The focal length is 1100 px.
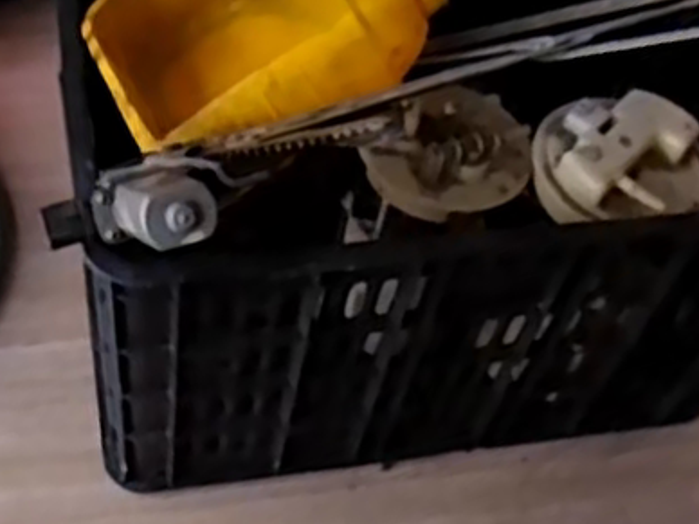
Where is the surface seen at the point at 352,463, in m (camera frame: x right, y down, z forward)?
(0.002, 0.153, 0.843)

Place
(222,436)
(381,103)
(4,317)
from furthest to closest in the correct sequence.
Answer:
(4,317), (222,436), (381,103)

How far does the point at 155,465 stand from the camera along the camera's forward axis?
79.5 centimetres

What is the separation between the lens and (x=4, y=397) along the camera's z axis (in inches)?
33.07

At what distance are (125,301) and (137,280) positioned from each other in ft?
0.11

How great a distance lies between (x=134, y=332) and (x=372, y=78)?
0.736 ft

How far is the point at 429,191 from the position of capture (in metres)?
0.73

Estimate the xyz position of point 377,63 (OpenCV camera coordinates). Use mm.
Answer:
(18, -128, 711)

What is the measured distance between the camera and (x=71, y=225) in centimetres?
57.7

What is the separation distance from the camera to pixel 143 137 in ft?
2.37

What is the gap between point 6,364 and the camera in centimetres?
86.2

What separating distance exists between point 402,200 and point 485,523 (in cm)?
26.2

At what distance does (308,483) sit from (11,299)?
0.955 feet

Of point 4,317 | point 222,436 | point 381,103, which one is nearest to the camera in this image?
point 381,103

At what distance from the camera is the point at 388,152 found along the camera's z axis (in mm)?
747

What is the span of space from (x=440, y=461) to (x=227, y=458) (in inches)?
6.61

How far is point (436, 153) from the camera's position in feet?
2.38

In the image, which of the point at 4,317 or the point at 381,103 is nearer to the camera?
the point at 381,103

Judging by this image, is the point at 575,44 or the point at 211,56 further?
the point at 211,56

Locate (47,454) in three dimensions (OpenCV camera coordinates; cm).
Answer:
(-22.4, 14.3, 81.0)

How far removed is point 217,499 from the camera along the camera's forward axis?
821mm

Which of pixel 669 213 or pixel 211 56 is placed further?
pixel 211 56

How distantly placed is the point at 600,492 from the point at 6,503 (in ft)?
1.48
